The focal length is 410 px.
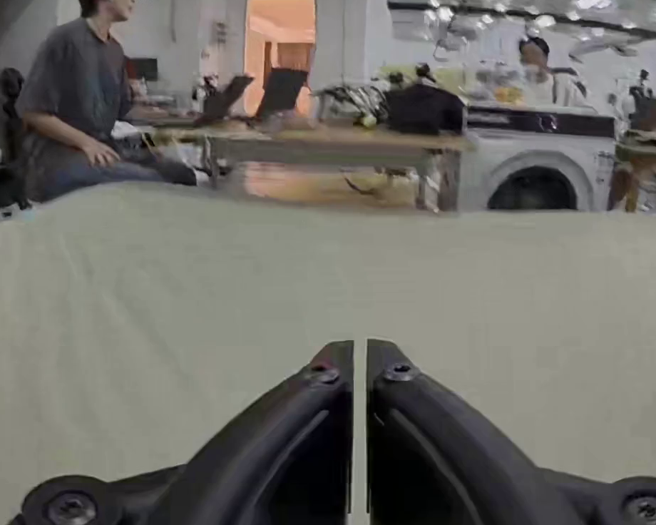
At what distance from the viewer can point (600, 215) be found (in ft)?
3.170

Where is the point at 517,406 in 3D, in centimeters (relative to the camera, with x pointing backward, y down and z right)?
(-36.9, 15.3, 18.3)

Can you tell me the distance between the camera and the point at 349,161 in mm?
1288

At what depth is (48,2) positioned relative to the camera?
3.279 metres

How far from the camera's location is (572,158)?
3.880 feet

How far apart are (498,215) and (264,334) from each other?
29.30 inches

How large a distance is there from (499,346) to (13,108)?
4.744 m

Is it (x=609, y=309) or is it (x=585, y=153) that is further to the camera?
(x=585, y=153)

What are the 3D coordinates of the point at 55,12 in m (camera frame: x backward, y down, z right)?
(-3.324, -2.592, -3.210)

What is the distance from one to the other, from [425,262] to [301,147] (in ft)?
2.290

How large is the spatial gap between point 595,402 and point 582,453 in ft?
0.256

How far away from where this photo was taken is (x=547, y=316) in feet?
1.692

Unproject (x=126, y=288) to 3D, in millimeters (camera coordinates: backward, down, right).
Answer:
(-552, 49, -291)

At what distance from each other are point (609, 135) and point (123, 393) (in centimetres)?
149.4

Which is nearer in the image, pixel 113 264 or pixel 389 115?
pixel 113 264

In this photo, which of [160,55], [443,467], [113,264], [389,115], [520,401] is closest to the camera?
[443,467]

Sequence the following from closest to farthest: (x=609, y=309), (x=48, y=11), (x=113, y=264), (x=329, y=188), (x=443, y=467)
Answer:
(x=443, y=467), (x=609, y=309), (x=113, y=264), (x=329, y=188), (x=48, y=11)

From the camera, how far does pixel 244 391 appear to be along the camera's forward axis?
0.395 meters

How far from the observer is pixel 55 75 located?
111.6 centimetres

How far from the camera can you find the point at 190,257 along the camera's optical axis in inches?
26.61

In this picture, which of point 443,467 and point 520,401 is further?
point 520,401

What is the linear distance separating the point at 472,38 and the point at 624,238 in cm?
811.0

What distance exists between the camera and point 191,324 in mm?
493
